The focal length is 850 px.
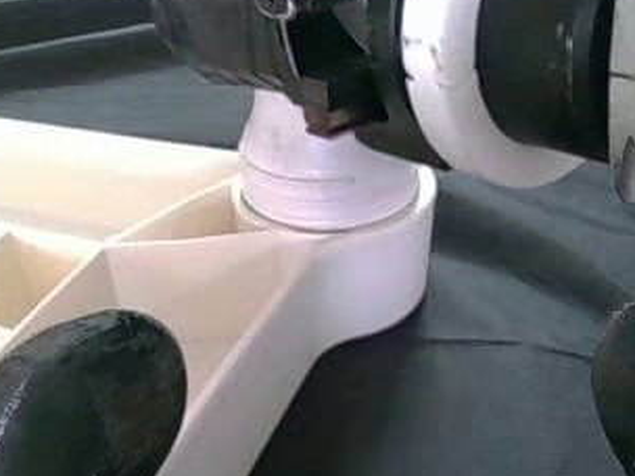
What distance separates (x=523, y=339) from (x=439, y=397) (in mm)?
37

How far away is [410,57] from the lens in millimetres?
137

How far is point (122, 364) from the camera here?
0.087 meters

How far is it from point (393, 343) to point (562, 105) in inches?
5.51

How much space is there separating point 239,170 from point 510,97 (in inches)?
4.79

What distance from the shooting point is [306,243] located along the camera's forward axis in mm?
221

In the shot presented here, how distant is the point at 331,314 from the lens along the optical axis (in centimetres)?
24.1

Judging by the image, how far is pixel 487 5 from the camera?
0.430 ft

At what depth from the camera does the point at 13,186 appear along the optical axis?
0.286 m

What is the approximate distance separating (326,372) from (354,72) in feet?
0.385

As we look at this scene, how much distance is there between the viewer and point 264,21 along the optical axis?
0.150 meters

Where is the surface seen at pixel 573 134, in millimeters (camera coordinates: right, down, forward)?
(38, -15, 127)

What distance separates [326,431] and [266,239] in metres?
0.053

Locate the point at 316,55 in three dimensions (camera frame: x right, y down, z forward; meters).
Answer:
(0.000, -0.031, 0.148)

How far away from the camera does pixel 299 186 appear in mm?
222

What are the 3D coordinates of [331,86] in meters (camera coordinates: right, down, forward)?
(0.002, -0.026, 0.145)

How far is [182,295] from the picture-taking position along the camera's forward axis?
21.8 centimetres
